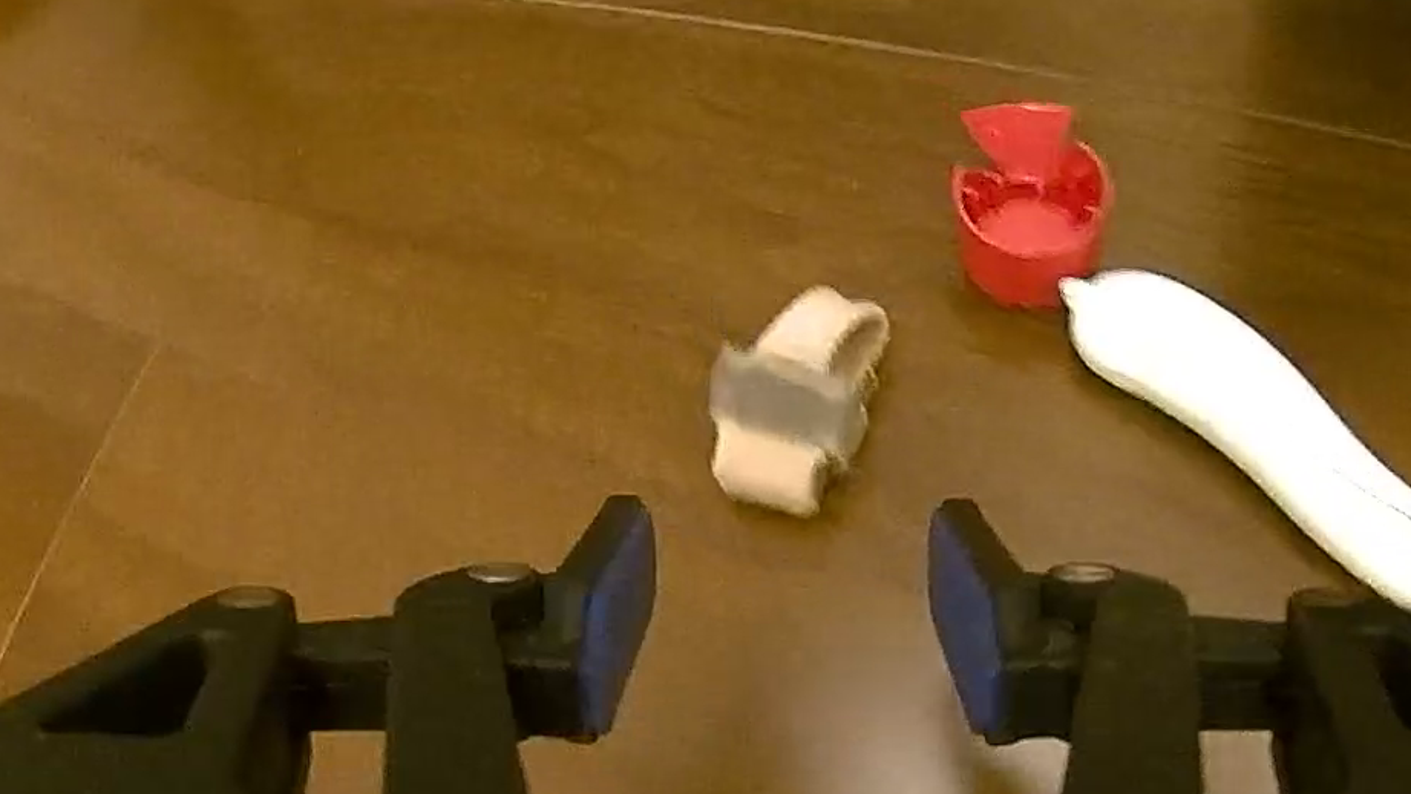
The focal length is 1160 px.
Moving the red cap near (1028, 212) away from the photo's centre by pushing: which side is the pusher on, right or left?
left
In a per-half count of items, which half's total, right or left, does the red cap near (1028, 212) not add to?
left
